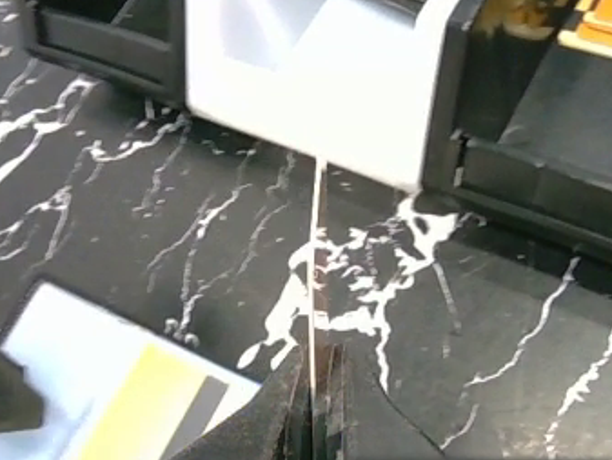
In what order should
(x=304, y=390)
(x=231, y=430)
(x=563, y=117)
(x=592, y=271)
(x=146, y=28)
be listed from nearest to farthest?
(x=231, y=430)
(x=304, y=390)
(x=592, y=271)
(x=563, y=117)
(x=146, y=28)

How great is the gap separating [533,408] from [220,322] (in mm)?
137

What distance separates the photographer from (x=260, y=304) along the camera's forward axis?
311 mm

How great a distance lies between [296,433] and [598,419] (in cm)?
17.3

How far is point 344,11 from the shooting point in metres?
0.368

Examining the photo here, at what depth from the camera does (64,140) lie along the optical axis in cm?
39.8

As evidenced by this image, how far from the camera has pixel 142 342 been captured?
313mm

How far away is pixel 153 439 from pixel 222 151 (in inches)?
5.63

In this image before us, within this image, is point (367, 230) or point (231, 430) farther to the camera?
point (367, 230)

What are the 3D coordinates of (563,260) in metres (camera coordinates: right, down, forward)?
(0.102, 0.012, 0.274)

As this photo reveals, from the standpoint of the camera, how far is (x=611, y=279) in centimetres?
26.5

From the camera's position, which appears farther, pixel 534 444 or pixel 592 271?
pixel 592 271

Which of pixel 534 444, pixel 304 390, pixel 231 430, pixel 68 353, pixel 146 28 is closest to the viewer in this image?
pixel 231 430

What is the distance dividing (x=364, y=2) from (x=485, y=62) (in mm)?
121

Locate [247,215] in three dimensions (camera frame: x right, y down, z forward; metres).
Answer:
(-0.026, -0.006, 0.335)

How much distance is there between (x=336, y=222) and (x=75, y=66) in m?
0.168

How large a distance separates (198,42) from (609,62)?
178 mm

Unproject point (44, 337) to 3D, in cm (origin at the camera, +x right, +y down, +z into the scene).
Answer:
(-11.8, 4.9, 33.1)

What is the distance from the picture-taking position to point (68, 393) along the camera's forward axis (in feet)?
1.022

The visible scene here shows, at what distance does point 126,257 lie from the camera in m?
0.347

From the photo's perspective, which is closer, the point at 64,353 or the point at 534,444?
the point at 534,444

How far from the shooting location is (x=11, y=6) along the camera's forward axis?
47.1cm

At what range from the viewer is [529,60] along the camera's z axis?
30.2 centimetres
